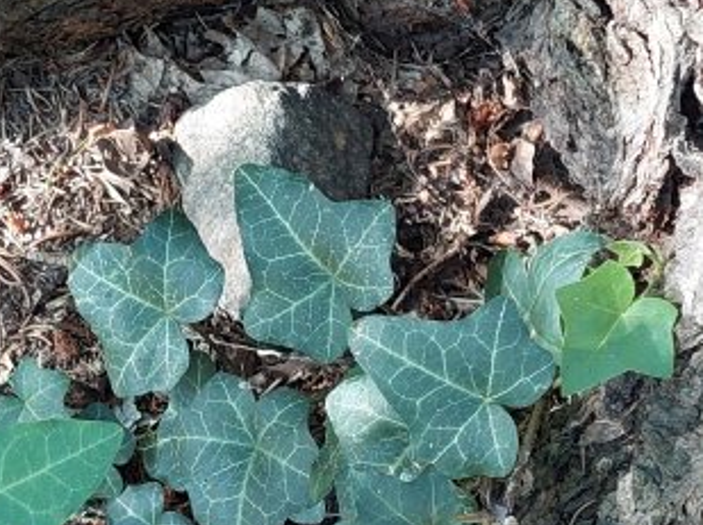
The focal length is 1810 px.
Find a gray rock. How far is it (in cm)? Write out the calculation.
Location: (274, 142)
Opposite edges: (187, 214), (346, 101)
Apparent size = √((346 - 187)² + (214 - 101)²) = 195 px
Actual size ≈ 6.6 cm
Depth = focal length · actual size / apparent size = 1810 · 6.6 / 195 = 61.3 cm
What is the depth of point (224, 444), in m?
0.562
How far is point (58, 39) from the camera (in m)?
0.629
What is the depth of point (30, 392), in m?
0.578
